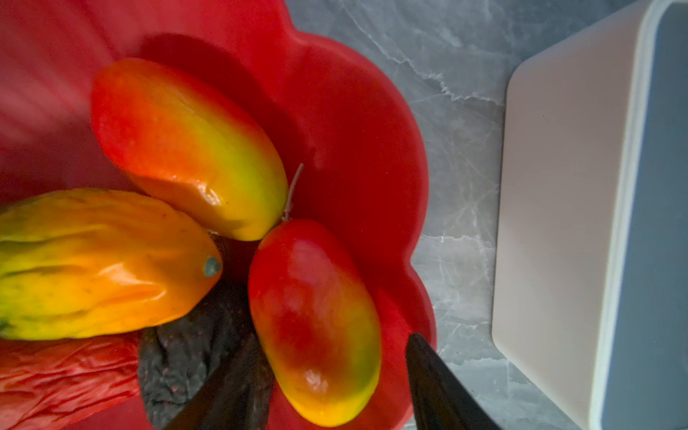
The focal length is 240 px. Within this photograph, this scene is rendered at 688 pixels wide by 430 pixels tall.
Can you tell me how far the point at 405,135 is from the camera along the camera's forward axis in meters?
0.088

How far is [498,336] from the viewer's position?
0.510ft

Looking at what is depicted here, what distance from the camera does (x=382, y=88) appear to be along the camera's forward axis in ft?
0.277

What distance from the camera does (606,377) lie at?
10.1 centimetres

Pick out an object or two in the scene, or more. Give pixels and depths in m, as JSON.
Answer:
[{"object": "dish", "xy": [354, 111], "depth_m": 0.094}, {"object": "mango", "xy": [313, 290], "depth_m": 0.083}]

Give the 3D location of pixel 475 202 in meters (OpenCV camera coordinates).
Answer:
(0.086, -0.003, 0.149)

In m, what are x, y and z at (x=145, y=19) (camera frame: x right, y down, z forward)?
(-0.072, -0.067, 0.091)

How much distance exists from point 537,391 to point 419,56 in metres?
0.229

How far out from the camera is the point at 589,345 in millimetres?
103

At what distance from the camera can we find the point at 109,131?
0.083m

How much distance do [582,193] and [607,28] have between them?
0.199 feet

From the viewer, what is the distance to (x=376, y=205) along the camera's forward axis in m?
0.102

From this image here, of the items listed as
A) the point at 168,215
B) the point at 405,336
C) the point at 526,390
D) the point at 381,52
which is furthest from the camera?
the point at 526,390

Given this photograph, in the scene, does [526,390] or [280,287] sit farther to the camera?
[526,390]

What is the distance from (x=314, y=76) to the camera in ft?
0.294

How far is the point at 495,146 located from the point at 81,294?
19.5cm

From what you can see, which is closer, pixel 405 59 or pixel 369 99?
pixel 369 99

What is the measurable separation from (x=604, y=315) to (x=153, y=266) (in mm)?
168
